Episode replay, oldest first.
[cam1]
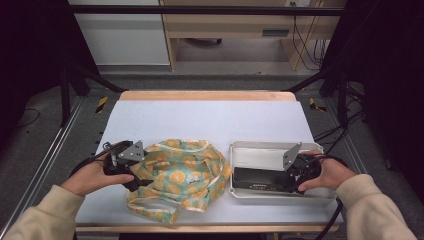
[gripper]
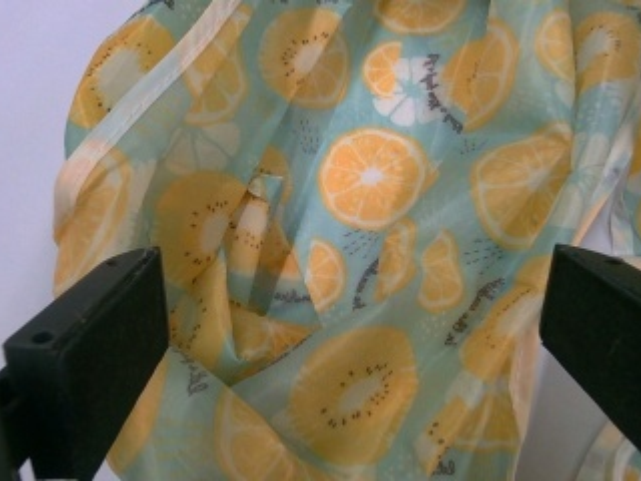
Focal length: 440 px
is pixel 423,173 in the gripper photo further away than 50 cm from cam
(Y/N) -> N
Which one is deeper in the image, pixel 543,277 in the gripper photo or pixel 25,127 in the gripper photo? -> pixel 25,127 in the gripper photo
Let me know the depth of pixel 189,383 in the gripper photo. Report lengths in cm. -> 12.6 cm
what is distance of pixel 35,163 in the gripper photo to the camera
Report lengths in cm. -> 23.5 cm
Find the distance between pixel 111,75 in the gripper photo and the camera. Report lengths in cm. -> 14.6 cm
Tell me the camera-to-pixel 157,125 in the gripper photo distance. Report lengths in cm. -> 13.3 cm
